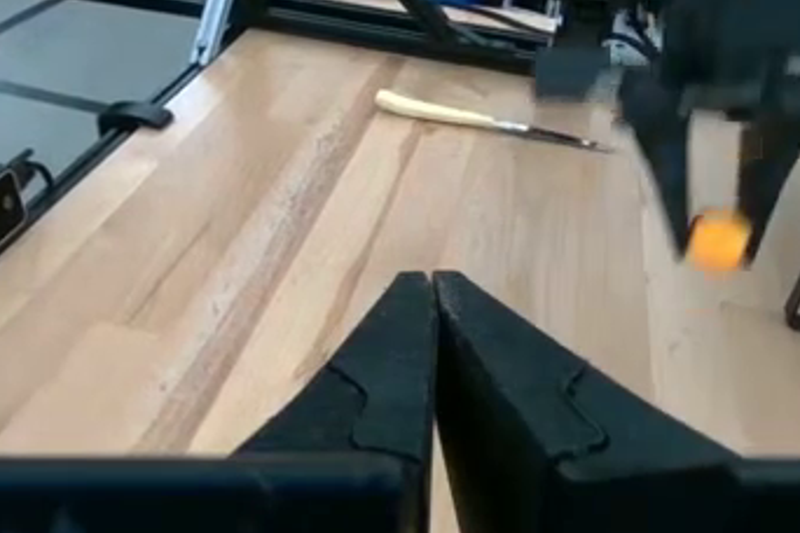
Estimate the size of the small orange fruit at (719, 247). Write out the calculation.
Real size ≈ 3.0 cm
Opposite edges: (719, 211), (719, 272)
Apparent size = 272 - 211 = 61 px
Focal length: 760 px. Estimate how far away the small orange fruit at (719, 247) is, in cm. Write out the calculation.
Depth = focal length · real size / apparent size = 760 · 3.0 / 61 = 37.4 cm
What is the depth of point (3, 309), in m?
0.454
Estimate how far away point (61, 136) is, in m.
2.175
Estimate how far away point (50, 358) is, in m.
0.425
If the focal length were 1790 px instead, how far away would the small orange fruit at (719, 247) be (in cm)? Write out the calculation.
Depth = focal length · real size / apparent size = 1790 · 3.0 / 61 = 88.0 cm
